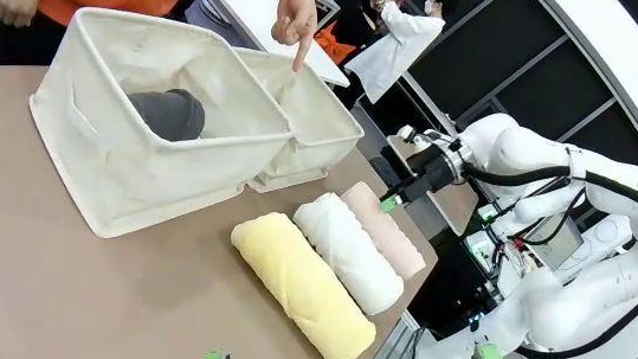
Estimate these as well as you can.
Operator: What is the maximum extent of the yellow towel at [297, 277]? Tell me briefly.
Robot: It comes to about 212 mm.
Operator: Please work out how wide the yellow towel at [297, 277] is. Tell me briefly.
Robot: 77 mm or so.
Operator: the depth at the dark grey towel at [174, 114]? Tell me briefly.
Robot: 500 mm, roughly.
